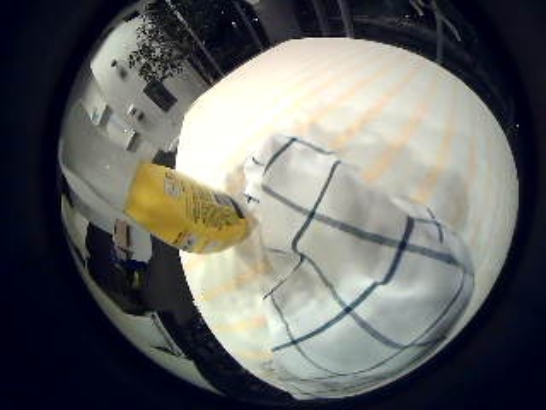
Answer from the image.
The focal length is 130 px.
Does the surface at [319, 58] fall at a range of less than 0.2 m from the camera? No
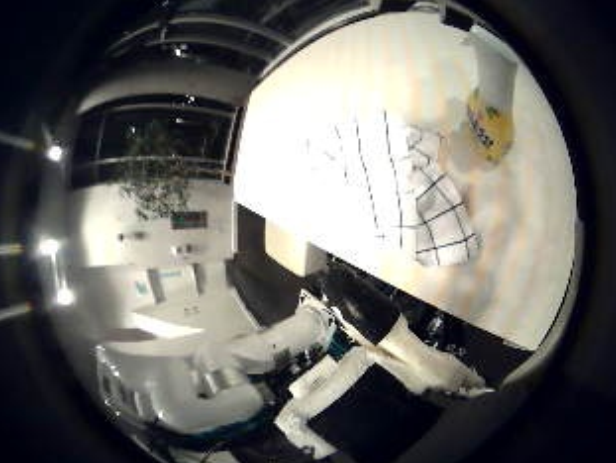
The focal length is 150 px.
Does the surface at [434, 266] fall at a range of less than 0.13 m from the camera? No
